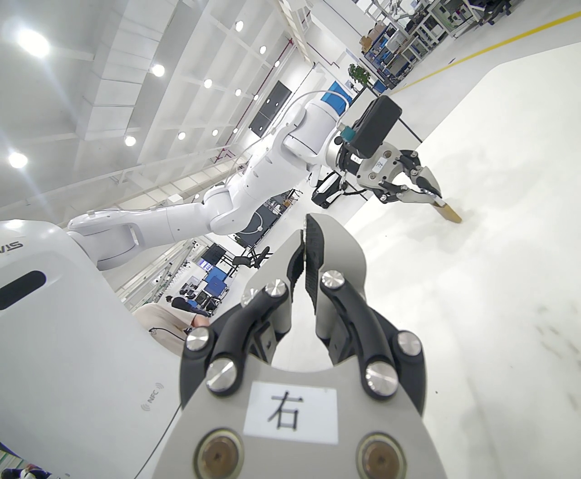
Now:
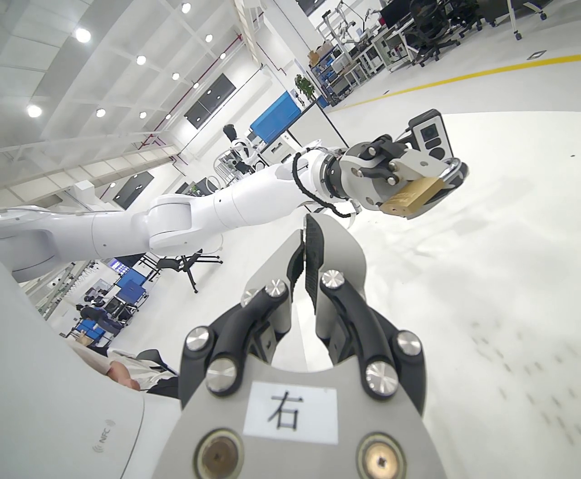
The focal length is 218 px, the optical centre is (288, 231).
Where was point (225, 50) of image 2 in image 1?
[279, 57]
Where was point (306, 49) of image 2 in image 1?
[357, 36]
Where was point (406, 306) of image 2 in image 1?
[455, 290]
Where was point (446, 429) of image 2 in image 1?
[489, 440]
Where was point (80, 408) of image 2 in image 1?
[136, 368]
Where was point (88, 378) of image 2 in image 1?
[147, 345]
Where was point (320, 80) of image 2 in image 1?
[375, 64]
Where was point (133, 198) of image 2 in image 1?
hidden
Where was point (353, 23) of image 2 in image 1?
out of view
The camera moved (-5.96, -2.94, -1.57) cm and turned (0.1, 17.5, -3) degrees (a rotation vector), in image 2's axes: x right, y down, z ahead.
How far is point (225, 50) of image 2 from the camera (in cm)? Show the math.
In image 1: (279, 57)
Lens distortion: too large to triangulate
Estimated depth ≈ 568.9 cm
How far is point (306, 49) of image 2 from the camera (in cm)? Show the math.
In image 1: (357, 36)
Lens distortion: too large to triangulate
Estimated depth ≈ 515.8 cm
